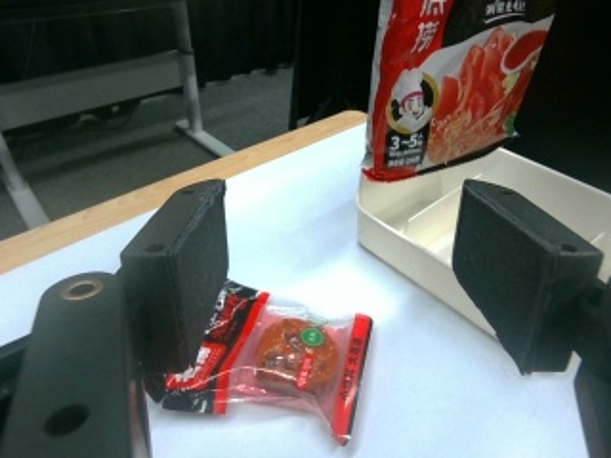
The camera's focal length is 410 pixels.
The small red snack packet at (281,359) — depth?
0.290 meters
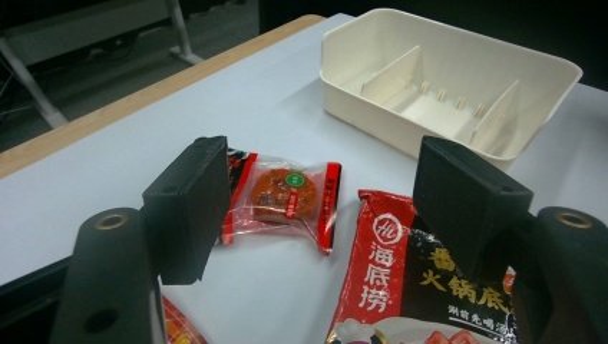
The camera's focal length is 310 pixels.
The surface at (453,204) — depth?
0.086 meters
